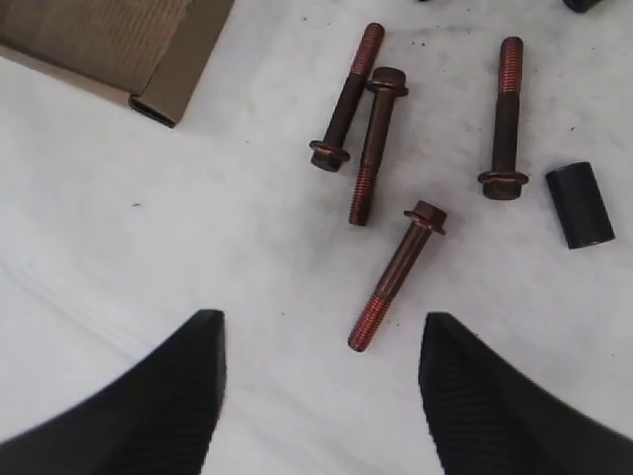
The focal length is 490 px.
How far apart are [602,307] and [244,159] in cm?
17.5

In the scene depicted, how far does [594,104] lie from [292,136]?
0.450ft

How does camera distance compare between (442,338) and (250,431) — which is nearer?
(442,338)

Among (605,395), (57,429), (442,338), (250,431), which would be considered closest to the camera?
(57,429)

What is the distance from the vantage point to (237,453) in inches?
9.18

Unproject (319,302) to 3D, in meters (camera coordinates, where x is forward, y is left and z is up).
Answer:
(0.232, -0.001, -0.041)

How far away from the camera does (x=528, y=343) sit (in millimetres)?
211

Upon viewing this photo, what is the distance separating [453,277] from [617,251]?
6.7 centimetres

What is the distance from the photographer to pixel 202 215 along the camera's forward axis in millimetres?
250

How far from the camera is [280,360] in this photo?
233 millimetres

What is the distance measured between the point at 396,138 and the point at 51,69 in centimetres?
16.5

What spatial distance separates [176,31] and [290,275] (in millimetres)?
125

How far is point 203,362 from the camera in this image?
9.9 cm

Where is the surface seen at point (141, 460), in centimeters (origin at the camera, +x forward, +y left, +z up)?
(6.8, 2.4, -3.4)

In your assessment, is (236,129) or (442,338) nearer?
(442,338)

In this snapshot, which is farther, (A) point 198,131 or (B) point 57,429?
(A) point 198,131

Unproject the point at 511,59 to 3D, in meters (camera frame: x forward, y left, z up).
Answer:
(0.217, -0.086, 0.069)

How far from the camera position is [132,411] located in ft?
0.241

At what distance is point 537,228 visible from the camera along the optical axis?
21.5 centimetres

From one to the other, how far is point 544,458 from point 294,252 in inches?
7.09

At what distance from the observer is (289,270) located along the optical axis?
0.778ft

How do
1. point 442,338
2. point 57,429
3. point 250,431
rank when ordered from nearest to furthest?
point 57,429 < point 442,338 < point 250,431

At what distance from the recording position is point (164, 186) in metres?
0.256
